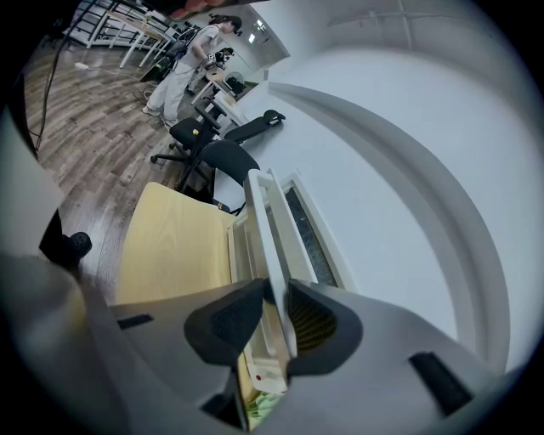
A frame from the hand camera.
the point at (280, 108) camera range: 124.2 cm
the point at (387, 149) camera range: 51.3 cm
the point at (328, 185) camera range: 65.1 cm
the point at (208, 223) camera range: 35.2 cm
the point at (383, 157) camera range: 51.7 cm
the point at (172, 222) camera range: 25.6 cm
